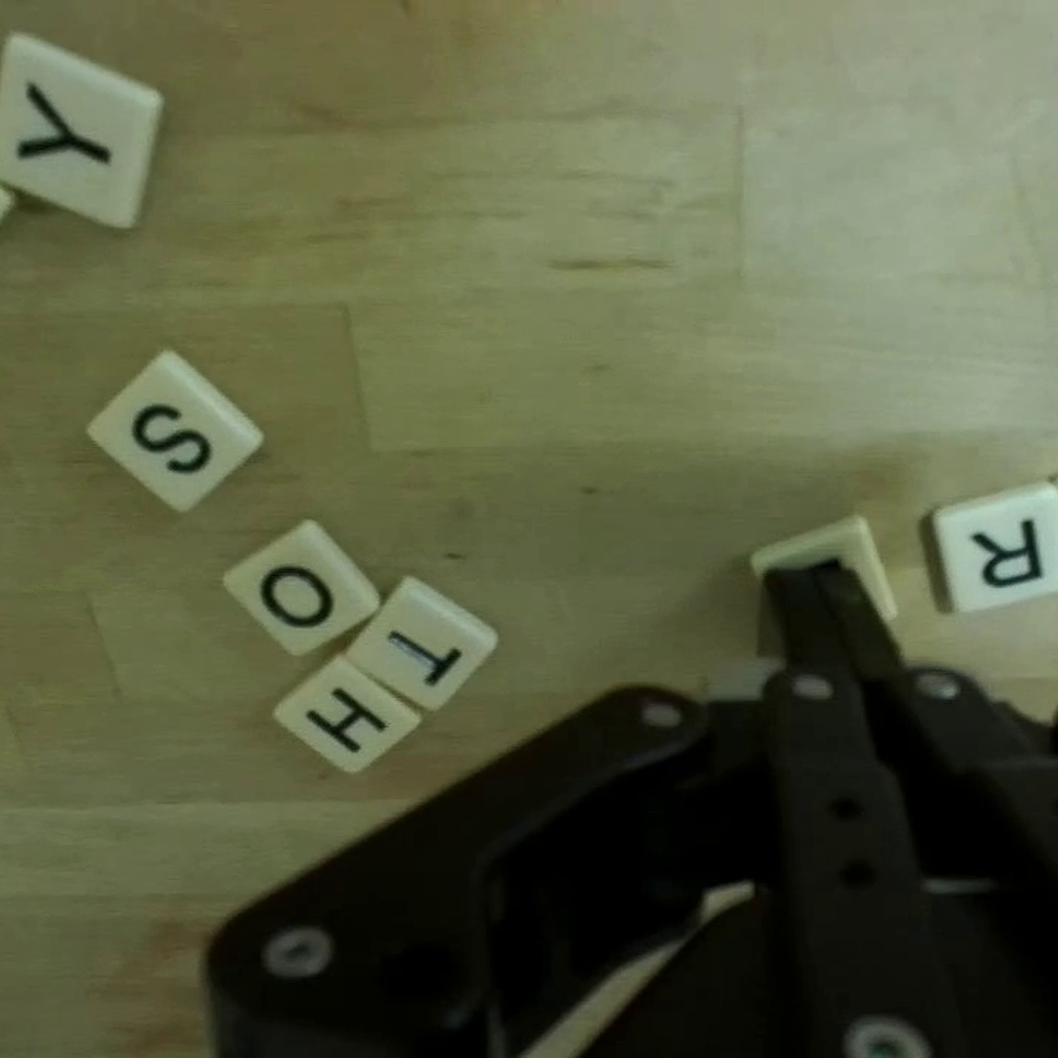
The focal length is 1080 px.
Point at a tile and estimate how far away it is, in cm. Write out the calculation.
Pixel: (77, 115)
Edge pixels: (44, 197), (99, 64)
Apparent size = √((99 - 44)² + (197 - 64)²) = 144 px
Physical size ≈ 1.9 cm
Depth = focal length × physical size / apparent size = 1080 × 1.9 / 144 = 14.2 cm
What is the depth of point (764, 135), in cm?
14.2
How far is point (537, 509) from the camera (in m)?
0.17
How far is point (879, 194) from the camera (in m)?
0.14
